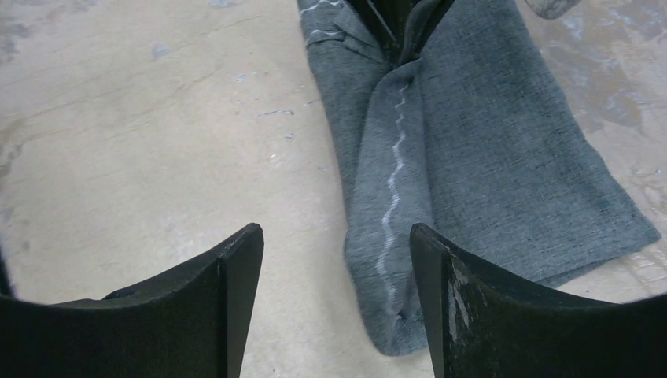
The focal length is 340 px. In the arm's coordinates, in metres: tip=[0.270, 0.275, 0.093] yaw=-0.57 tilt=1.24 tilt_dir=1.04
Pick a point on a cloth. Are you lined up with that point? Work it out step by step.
Cloth: at (469, 159)
Going straight down, the gripper lands at: (354, 259)
Gap right in the image ≈ 0.080 m
Gap up in the image ≈ 0.063 m
Image right, in the arm's axes = (cos(yaw), sin(yaw)) = (cos(-0.57), sin(-0.57)) = (0.842, -0.540)
Image up, in the arm's axes = (-sin(yaw), cos(yaw)) = (0.540, 0.842)
Move = gap right × image right + gap up × image up = 0.080 × (0.842, -0.540) + 0.063 × (0.540, 0.842) = (0.101, 0.010) m
Goal = tip + move = (0.270, 0.275) + (0.101, 0.010) = (0.371, 0.285) m
Length of the move = √(0.101² + 0.010²) = 0.101 m
Lined up (within 0.02 m)? 0.101 ≥ 0.02, so no
